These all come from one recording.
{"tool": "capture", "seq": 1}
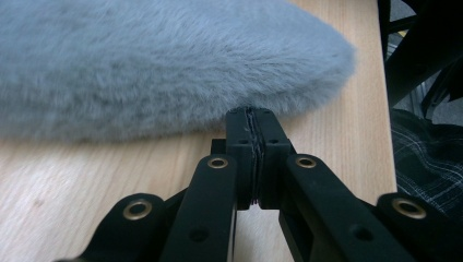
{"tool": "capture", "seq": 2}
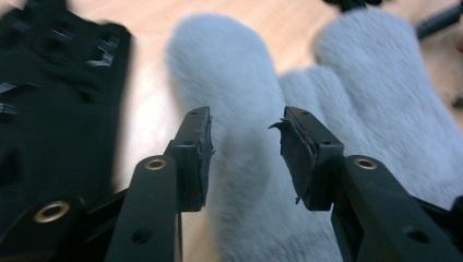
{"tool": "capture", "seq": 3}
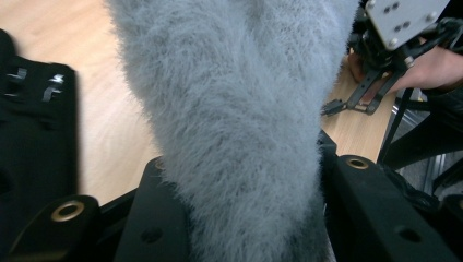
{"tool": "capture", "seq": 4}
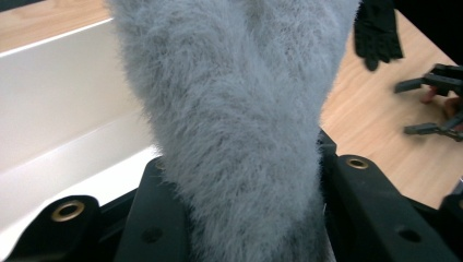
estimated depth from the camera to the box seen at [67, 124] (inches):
10.1
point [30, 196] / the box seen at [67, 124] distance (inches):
3.3
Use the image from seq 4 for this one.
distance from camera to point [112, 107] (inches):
11.1
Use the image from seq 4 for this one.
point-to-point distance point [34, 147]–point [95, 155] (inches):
2.3
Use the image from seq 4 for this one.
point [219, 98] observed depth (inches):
2.4
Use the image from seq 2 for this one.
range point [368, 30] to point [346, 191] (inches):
7.3
